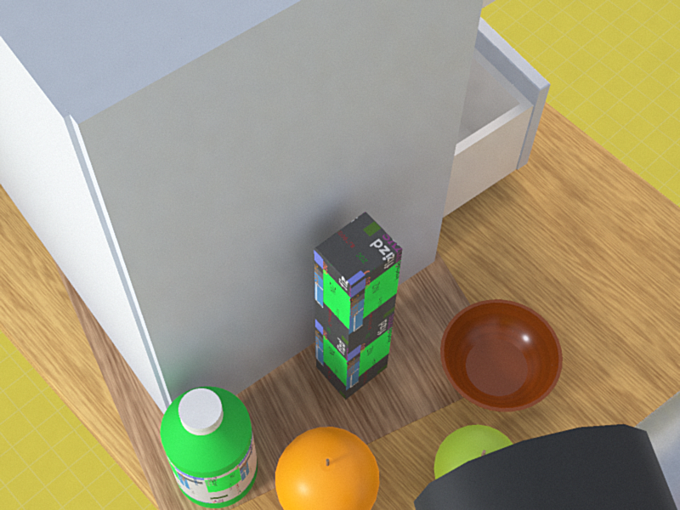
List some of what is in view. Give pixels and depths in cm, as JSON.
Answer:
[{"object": "box", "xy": [355, 303], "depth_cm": 75.2}, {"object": "bowl", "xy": [501, 355], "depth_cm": 92.2}]

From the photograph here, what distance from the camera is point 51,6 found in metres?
0.55

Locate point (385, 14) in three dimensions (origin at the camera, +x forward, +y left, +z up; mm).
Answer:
(613, -26, 136)

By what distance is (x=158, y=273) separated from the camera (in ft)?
2.20

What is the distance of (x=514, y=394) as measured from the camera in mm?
903

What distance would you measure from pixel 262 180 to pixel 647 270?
0.45 meters

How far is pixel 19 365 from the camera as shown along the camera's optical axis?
1826 mm

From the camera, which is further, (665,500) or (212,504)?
(212,504)

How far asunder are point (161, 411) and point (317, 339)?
0.485 ft

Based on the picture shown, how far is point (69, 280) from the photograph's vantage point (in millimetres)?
951

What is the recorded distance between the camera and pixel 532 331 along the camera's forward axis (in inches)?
36.15

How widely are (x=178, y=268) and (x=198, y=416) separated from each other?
0.421 ft

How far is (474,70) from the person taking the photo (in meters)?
0.95

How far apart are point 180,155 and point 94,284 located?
9.50 inches

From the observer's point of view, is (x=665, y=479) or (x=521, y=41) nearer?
(x=665, y=479)

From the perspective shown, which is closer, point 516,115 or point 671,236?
point 516,115

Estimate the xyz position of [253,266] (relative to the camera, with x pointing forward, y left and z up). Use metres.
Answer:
(0.746, 0.059, -0.008)

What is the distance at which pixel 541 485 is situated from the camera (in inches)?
15.98
